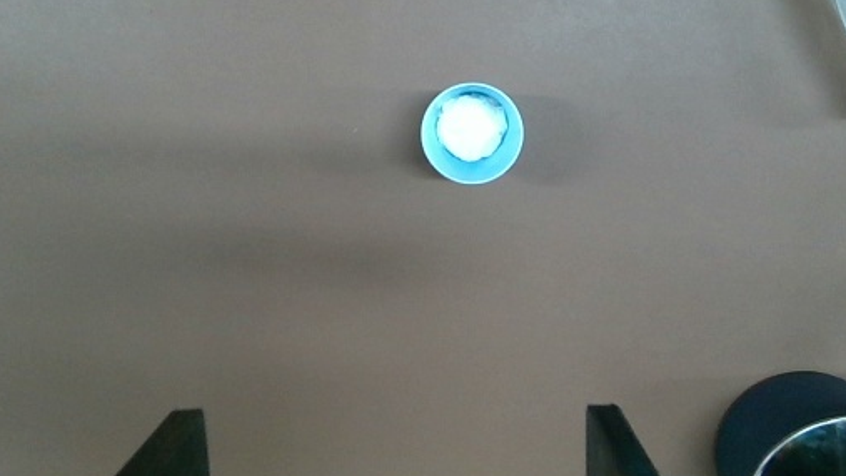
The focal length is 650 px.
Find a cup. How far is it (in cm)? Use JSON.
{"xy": [479, 169], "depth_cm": 53.6}
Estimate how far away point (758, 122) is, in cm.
54.9
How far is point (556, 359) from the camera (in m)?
0.597
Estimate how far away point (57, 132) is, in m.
0.589
